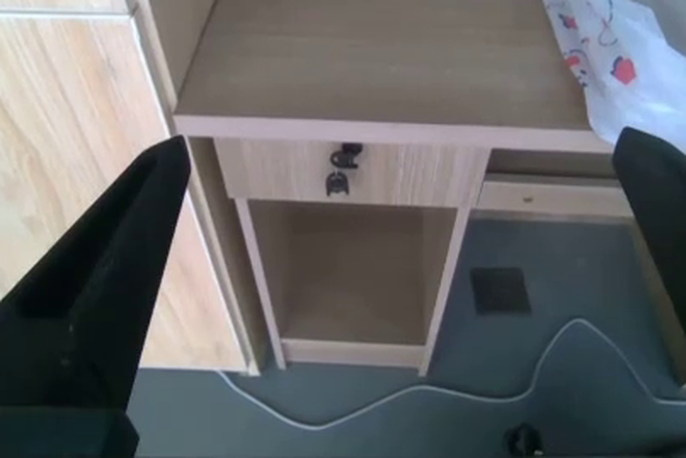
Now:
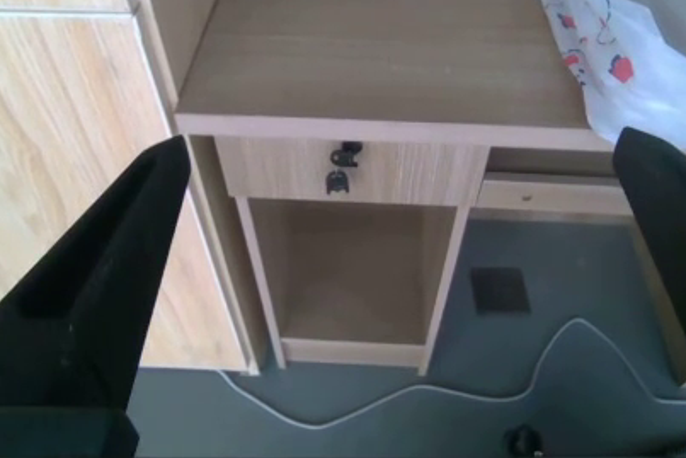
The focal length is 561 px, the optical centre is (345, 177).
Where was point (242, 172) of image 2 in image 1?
[242, 174]
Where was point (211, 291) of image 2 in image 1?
[211, 293]
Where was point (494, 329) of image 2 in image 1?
[494, 329]
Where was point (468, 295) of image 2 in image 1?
[469, 295]
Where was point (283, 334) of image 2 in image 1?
[283, 335]
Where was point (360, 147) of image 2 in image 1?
[360, 148]
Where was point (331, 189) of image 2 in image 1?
[331, 191]
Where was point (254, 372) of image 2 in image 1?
[254, 372]
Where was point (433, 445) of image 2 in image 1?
[433, 446]
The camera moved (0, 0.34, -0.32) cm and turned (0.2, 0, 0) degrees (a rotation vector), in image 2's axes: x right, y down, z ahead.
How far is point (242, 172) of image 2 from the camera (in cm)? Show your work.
Match in image 1: (242, 174)
Lens distortion: small
Corrected for the turn = (242, 174) rotated by (-0.2, 0, 0) degrees = (242, 176)
Parallax in y = 176 − 172 = 4 px, too small to triangulate
Estimated depth ≈ 58.7 cm
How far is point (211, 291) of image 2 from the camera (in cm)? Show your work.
Match in image 1: (211, 293)
Lens distortion: small
Corrected for the turn = (211, 293) rotated by (-0.2, 0, 0) degrees = (211, 295)
Parallax in y = 295 − 291 = 4 px, too small to triangulate
Estimated depth ≈ 74.6 cm
